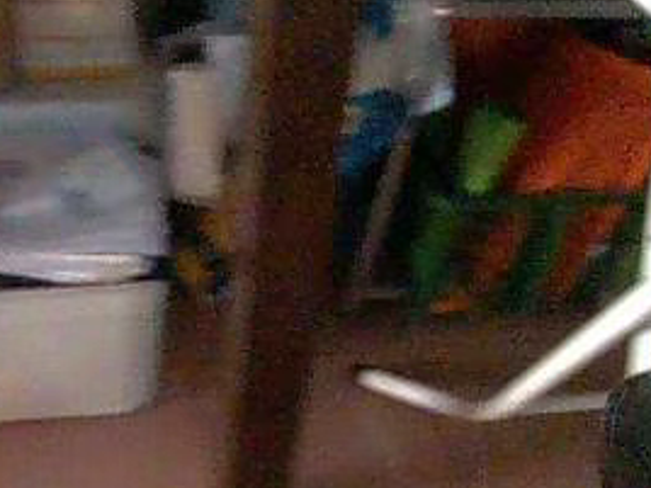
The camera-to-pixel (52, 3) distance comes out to 43 inches.
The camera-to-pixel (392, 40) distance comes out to 39 inches.
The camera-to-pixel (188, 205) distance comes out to 45 inches.
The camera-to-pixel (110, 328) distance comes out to 40 inches.
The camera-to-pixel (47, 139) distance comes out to 42 inches.
